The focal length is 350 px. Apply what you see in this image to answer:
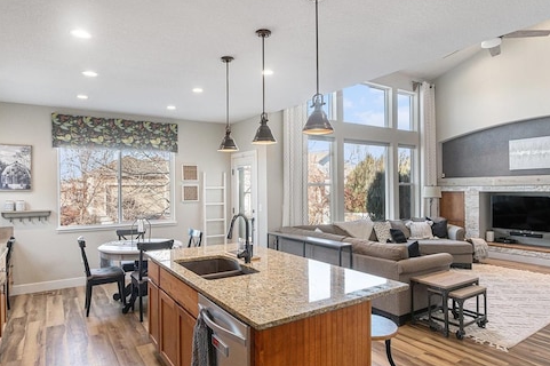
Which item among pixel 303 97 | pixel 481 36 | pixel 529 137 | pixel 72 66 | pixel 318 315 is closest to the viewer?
pixel 318 315

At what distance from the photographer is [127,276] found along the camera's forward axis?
210 inches

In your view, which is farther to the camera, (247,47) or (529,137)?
(529,137)

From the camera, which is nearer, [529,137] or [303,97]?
[303,97]

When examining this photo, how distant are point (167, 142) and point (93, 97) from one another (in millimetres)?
1584

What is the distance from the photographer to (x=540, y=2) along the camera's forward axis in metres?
2.38

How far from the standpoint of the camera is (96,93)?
455 cm

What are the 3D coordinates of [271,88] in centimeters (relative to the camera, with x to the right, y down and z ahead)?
(-5, -119, 440)

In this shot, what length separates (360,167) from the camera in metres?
7.54

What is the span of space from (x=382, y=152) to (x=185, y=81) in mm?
5306

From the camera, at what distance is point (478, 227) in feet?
25.9

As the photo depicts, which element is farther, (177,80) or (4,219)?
(4,219)

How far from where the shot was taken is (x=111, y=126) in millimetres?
5682

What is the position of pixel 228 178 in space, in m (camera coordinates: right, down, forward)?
(-0.93, -0.08, 6.86)

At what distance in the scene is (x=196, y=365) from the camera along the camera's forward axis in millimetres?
2057

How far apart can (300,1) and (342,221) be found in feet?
17.0

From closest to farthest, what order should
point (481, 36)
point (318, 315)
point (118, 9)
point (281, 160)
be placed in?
point (318, 315) < point (118, 9) < point (481, 36) < point (281, 160)

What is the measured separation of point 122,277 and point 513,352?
428cm

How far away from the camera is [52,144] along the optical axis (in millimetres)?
5261

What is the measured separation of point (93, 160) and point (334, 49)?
4.42 meters

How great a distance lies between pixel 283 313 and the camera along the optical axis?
1.65 m

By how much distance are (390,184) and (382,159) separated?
610mm

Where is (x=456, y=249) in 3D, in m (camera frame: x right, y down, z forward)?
(3.40, 1.26, 6.53)
